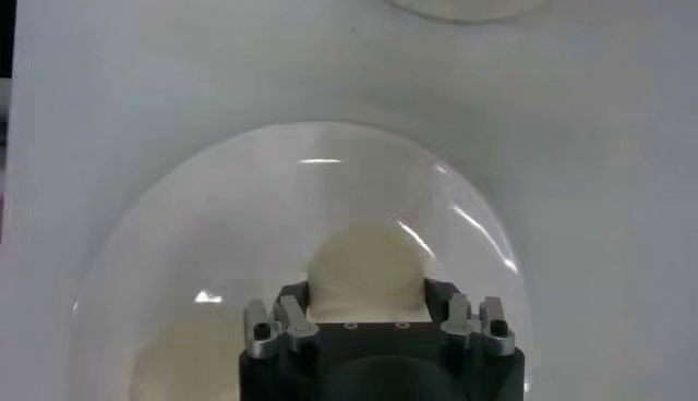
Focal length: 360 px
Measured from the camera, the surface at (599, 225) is 311 mm away.
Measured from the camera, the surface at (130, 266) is 239 mm away.
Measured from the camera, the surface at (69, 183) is 237 mm away.
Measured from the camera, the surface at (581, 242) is 308 mm away.
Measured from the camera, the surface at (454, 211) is 268 mm away.
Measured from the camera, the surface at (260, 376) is 136 mm away.
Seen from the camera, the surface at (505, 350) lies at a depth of 145 mm.
